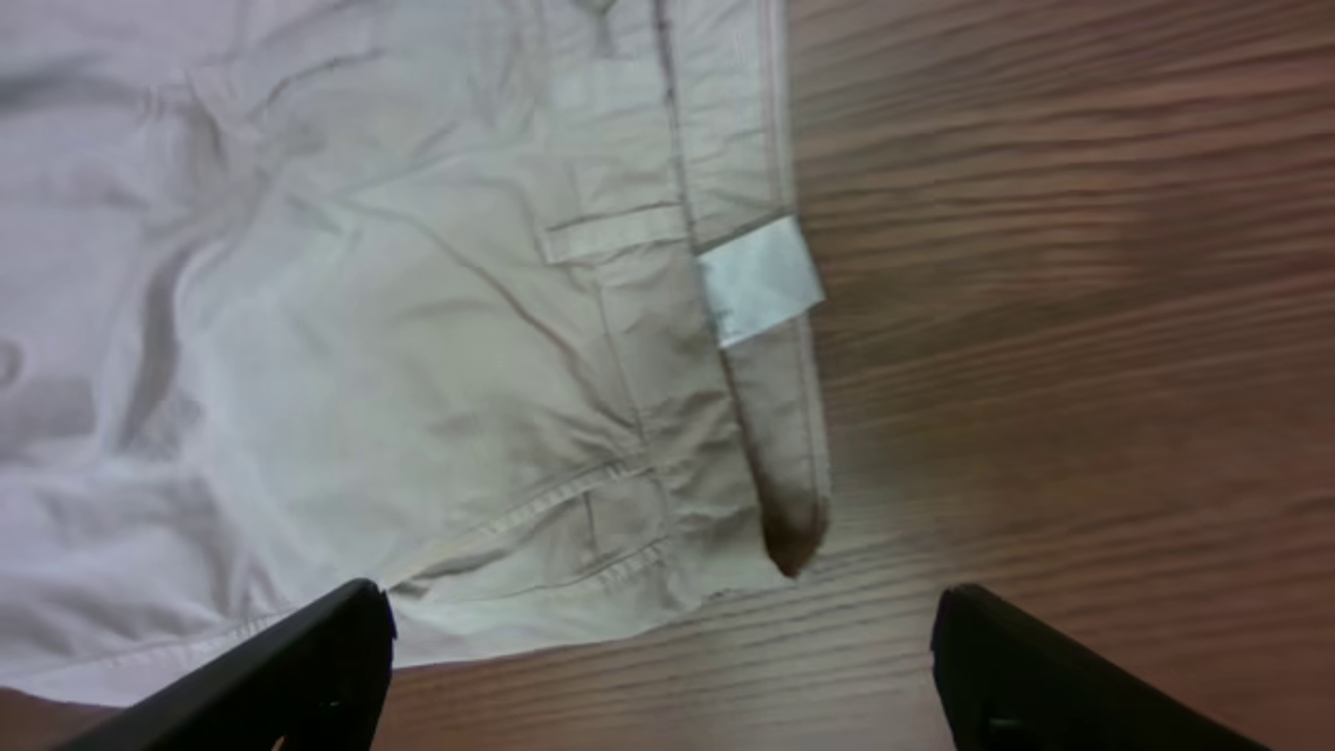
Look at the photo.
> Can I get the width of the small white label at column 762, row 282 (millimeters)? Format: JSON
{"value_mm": 42}
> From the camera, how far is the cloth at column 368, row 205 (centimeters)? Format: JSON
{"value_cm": 27.7}
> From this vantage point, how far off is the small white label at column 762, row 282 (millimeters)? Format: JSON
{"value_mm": 264}
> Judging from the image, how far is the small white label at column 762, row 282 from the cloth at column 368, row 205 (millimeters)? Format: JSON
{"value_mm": 164}
